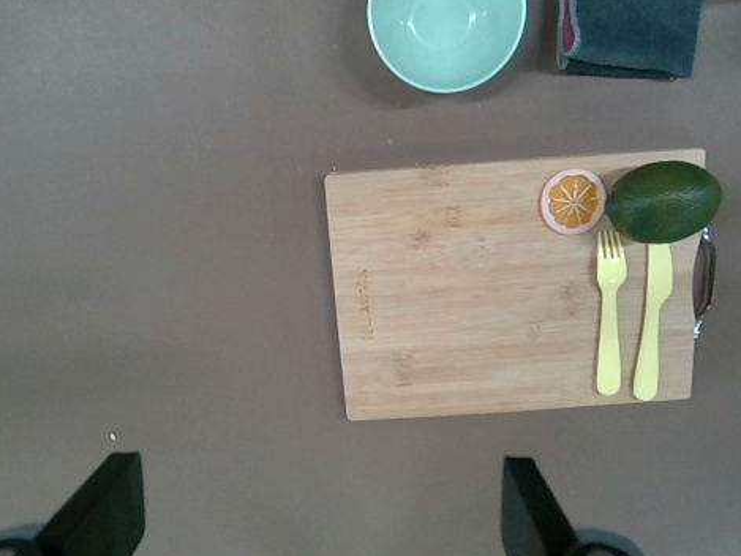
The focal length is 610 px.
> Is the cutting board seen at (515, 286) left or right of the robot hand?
right
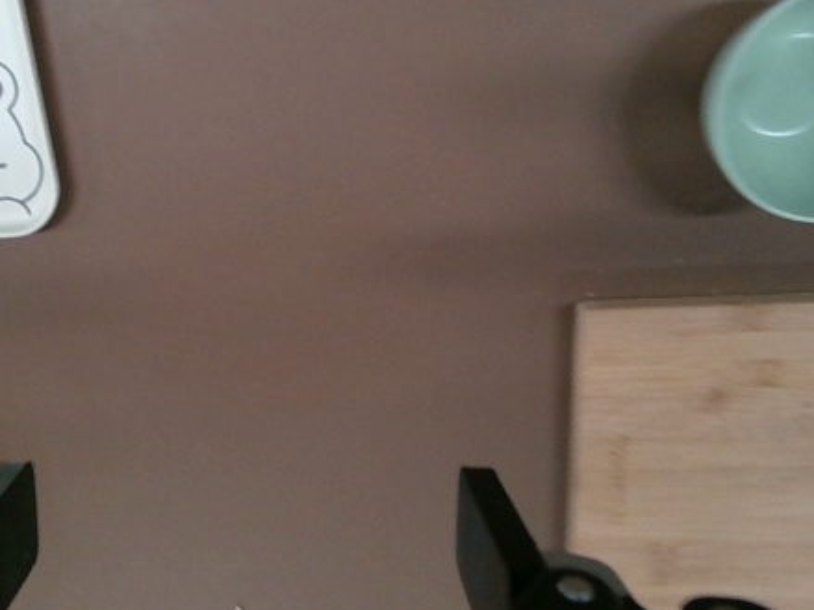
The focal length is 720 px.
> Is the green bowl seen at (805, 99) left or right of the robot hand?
right
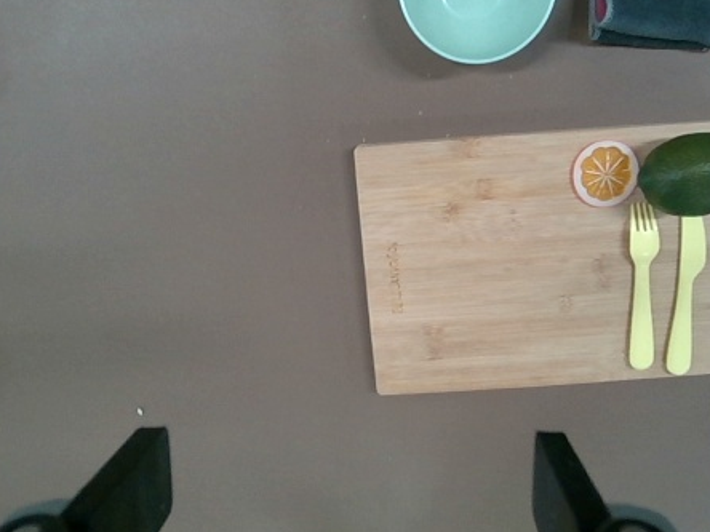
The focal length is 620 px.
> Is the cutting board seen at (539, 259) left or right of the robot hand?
right
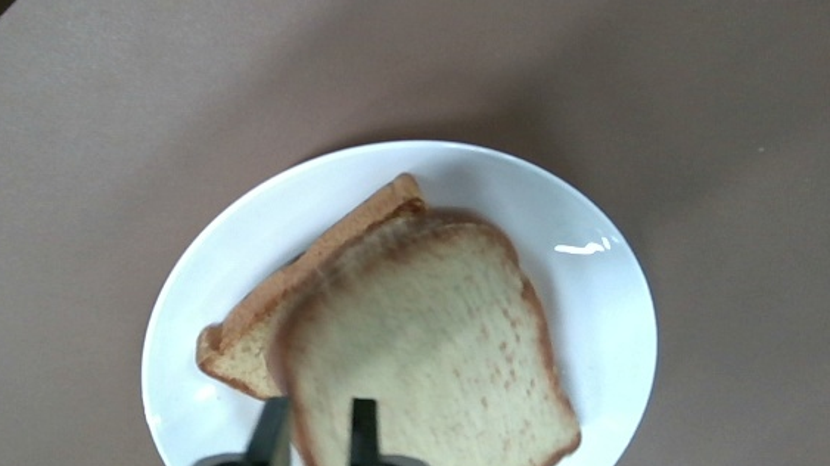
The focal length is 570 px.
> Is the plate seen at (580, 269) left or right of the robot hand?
right
